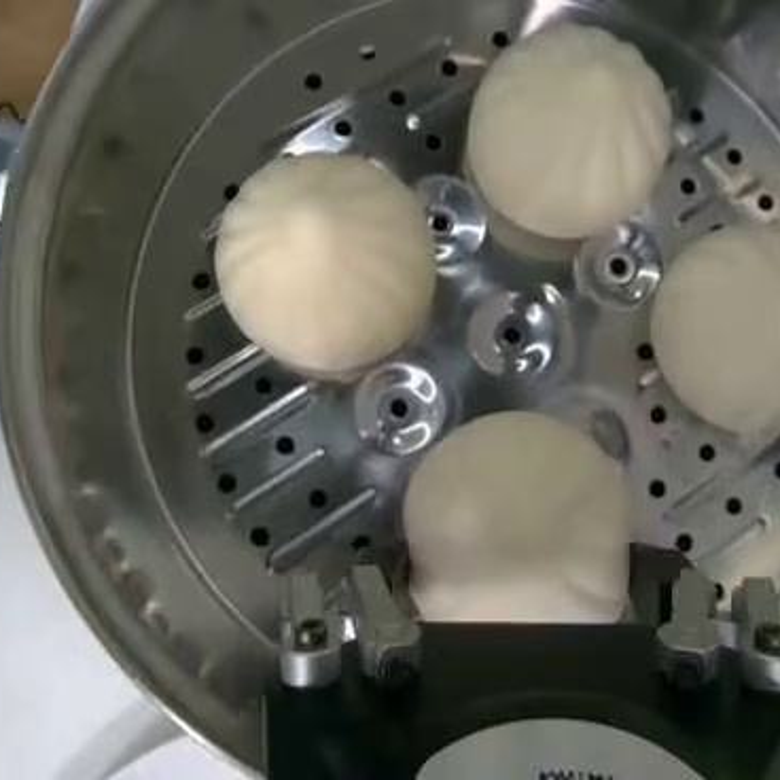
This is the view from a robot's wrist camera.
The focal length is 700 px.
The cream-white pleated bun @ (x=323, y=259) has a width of 7 centimetres.
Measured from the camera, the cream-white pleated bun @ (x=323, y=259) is 22 centimetres away.
